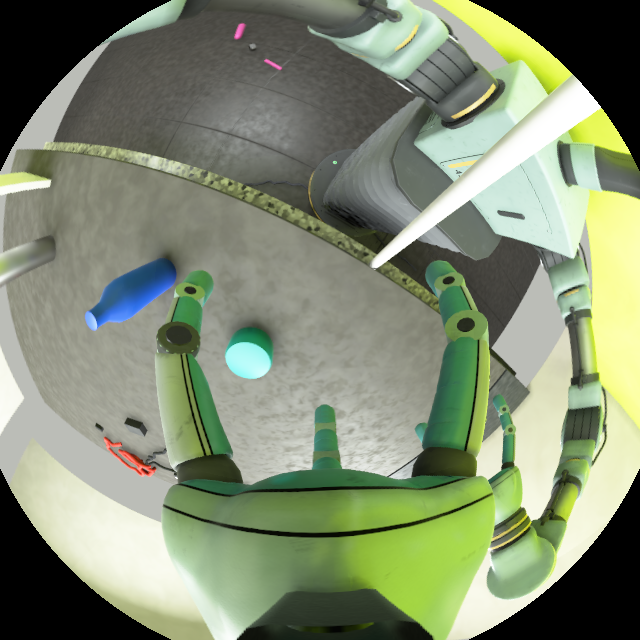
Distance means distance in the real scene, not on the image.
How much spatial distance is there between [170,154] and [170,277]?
1.476 metres

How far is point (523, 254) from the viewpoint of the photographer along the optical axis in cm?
161.2

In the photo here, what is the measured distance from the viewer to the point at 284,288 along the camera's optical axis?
0.421m

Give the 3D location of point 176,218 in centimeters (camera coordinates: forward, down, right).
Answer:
(32.1, -20.1, -28.5)

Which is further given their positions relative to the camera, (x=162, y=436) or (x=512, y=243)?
(x=512, y=243)

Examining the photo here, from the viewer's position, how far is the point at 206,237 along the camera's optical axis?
1.152 ft

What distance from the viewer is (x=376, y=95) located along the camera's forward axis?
892 millimetres

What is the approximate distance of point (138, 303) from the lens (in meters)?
0.249

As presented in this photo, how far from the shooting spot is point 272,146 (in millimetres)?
1054

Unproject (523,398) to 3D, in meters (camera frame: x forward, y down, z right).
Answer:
(0.998, 0.592, 1.535)

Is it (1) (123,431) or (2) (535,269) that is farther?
(2) (535,269)

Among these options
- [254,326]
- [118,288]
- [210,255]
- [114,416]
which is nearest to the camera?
[118,288]

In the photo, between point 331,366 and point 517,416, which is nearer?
point 331,366

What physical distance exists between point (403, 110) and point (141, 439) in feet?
5.104

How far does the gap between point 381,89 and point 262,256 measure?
176.7cm

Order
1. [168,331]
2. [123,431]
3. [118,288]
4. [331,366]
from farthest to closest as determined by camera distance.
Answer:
1. [123,431]
2. [331,366]
3. [118,288]
4. [168,331]

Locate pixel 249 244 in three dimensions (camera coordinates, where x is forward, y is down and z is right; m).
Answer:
(0.371, -0.143, -0.134)

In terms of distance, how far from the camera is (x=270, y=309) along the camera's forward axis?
0.438m

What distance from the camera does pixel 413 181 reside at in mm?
278

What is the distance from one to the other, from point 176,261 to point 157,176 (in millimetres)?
194

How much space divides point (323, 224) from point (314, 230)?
0.031 meters

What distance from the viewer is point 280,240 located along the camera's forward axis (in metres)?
0.376

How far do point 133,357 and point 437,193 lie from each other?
837 mm
